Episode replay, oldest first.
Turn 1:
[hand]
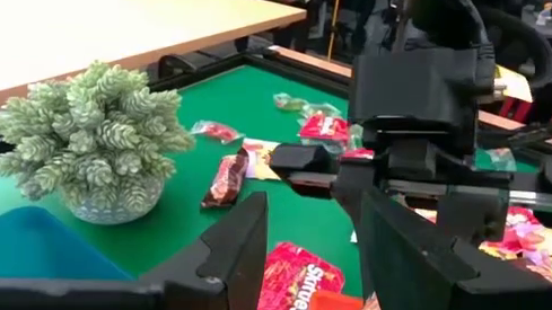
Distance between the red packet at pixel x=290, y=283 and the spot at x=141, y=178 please 153 millimetres
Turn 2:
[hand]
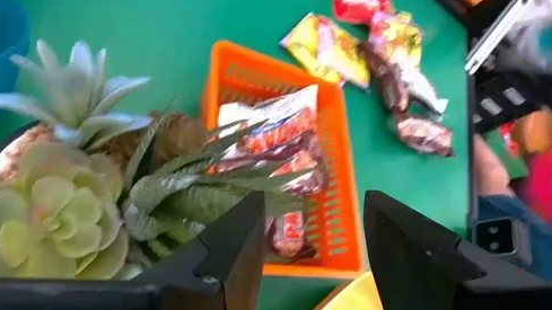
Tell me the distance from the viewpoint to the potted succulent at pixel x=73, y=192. 149 millimetres
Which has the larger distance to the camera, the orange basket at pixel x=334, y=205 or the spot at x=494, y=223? the spot at x=494, y=223
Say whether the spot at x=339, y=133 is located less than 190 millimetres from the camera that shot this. no
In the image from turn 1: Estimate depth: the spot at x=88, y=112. 268 millimetres
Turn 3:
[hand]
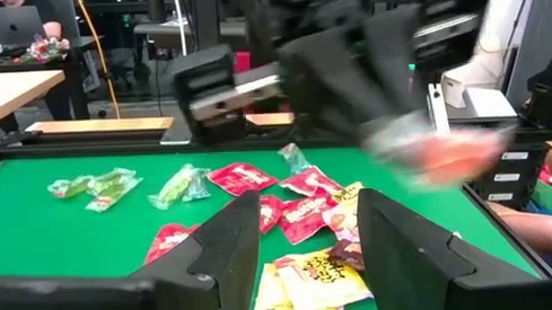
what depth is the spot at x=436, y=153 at 139 millimetres
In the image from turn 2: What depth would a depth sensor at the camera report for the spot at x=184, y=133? 158 millimetres
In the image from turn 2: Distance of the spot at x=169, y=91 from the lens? 283 millimetres
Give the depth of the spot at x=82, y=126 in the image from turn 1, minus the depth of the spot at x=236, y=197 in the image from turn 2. 120 millimetres
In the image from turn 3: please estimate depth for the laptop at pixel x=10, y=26 1923 millimetres
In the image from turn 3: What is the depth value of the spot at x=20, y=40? 1952 millimetres
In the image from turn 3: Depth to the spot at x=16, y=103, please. 840 millimetres
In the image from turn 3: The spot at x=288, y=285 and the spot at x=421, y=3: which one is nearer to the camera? the spot at x=421, y=3
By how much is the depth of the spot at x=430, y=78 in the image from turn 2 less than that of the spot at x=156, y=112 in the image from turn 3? 2377 millimetres
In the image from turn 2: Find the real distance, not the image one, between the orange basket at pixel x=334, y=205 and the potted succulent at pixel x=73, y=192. 177 millimetres
